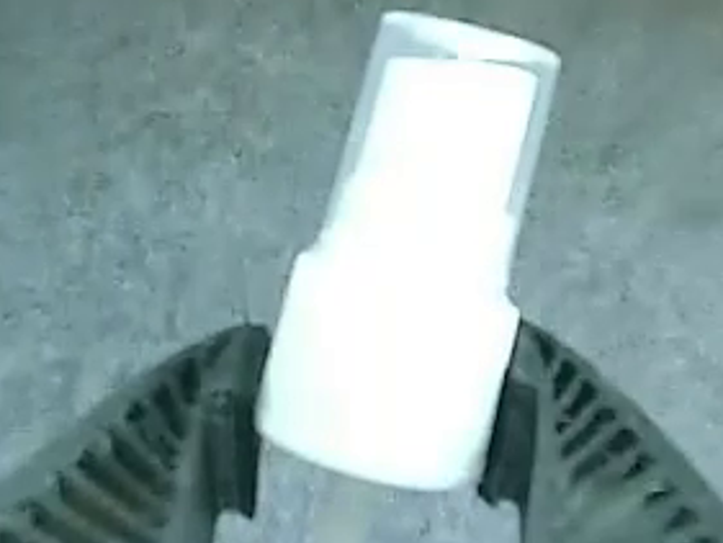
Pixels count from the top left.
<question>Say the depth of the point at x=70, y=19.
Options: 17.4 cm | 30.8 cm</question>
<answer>30.8 cm</answer>
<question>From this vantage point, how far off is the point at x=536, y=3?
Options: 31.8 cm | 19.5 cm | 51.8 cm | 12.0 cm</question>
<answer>31.8 cm</answer>
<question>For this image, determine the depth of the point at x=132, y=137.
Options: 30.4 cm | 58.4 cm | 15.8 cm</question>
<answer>30.4 cm</answer>
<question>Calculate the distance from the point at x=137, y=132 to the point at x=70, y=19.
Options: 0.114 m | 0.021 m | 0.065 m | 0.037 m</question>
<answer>0.037 m</answer>
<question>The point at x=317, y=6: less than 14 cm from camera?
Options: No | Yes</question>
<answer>No</answer>
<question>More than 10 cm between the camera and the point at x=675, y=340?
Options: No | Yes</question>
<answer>Yes</answer>
